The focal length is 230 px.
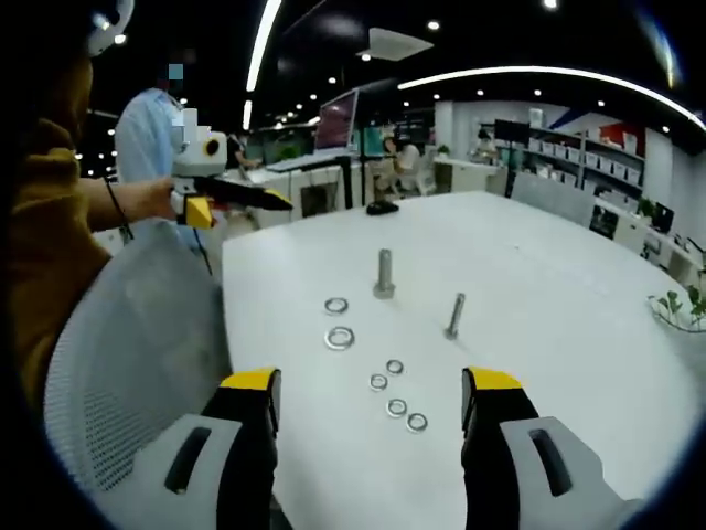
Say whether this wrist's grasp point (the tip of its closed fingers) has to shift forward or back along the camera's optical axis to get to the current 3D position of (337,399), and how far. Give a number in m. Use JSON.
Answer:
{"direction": "forward", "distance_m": 0.065}

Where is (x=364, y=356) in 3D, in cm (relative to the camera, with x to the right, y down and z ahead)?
(0.3, 9.1, 23.6)

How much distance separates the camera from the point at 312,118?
170.19 inches

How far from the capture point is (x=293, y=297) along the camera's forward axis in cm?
33.4

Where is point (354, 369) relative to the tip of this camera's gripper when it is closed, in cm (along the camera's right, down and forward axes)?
(-1.1, 3.8, 9.6)

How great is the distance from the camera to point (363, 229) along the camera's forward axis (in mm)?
573

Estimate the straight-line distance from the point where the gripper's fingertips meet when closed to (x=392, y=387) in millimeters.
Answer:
92

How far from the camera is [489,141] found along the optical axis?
3366mm

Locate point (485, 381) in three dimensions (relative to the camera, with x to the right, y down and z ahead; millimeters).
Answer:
(77, 69, 118)

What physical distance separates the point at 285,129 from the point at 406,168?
137.07 inches

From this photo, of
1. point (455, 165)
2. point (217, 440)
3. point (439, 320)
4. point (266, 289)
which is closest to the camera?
point (217, 440)

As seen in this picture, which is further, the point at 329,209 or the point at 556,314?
the point at 329,209

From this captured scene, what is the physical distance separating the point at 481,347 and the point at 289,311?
0.246m

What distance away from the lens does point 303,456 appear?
0.456ft

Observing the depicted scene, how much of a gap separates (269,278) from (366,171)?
215.3 centimetres

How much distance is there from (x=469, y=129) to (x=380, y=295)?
5.777 m

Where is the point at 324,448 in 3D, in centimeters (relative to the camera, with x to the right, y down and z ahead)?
(-3.0, 14.4, 14.7)

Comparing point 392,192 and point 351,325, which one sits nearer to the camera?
point 351,325

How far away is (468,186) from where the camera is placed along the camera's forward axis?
3.098m

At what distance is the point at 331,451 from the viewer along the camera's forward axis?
14.5 cm

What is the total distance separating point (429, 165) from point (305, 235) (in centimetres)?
227.6

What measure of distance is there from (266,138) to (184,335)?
5143 millimetres

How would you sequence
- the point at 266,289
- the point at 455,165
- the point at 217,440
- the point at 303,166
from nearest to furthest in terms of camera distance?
the point at 217,440, the point at 266,289, the point at 303,166, the point at 455,165

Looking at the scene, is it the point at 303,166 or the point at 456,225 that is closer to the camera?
the point at 456,225

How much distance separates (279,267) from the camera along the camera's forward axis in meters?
0.417

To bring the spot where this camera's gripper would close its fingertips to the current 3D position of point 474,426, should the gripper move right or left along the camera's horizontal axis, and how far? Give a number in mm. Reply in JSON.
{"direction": "right", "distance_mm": 53}

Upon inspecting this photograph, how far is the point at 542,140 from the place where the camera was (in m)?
3.119
